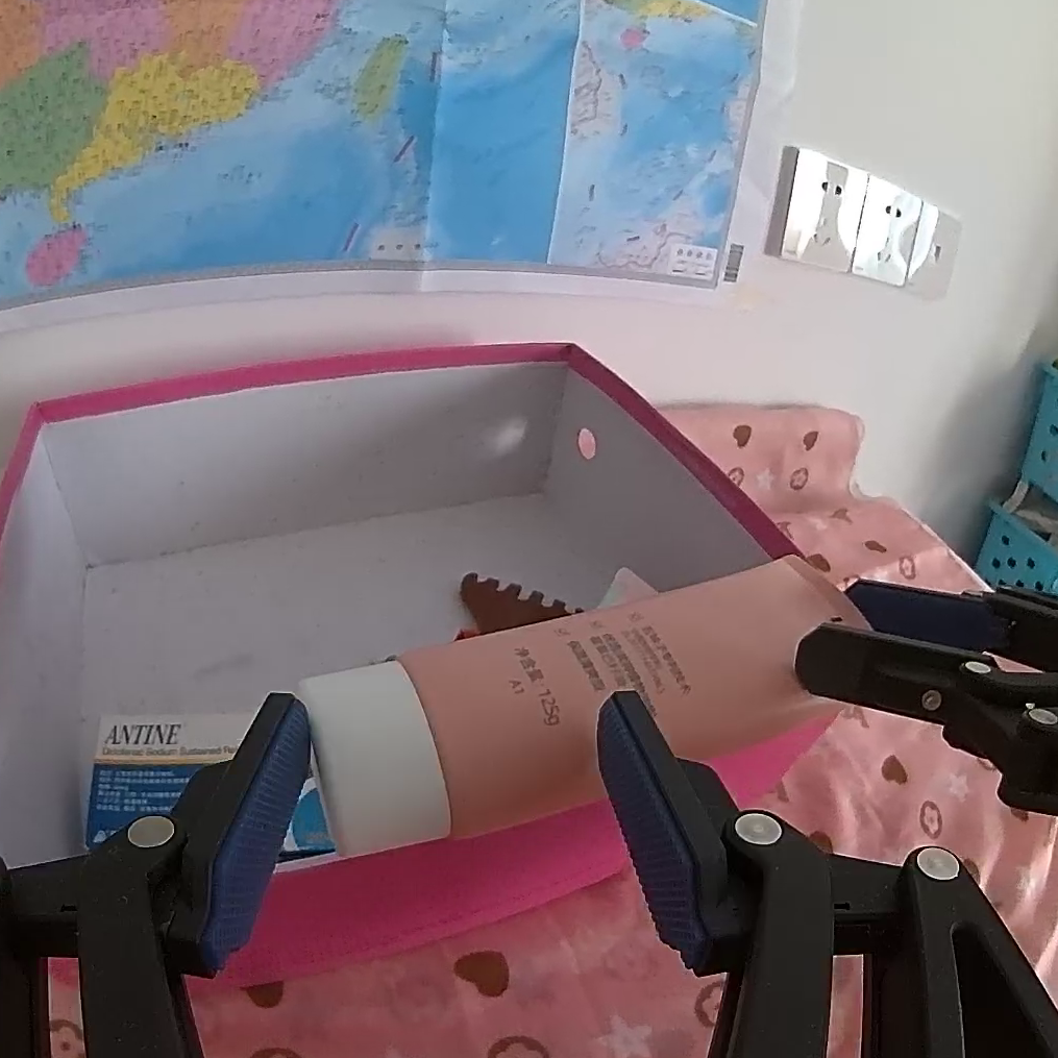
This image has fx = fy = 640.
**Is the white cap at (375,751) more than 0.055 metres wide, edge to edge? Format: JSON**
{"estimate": false}

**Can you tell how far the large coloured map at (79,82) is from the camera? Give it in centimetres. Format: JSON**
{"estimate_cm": 21.0}

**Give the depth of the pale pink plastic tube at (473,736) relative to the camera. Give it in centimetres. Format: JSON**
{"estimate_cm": 12.2}

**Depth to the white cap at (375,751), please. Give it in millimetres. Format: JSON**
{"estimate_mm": 117}

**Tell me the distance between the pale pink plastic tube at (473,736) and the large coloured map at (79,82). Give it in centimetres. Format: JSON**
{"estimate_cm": 33.0}

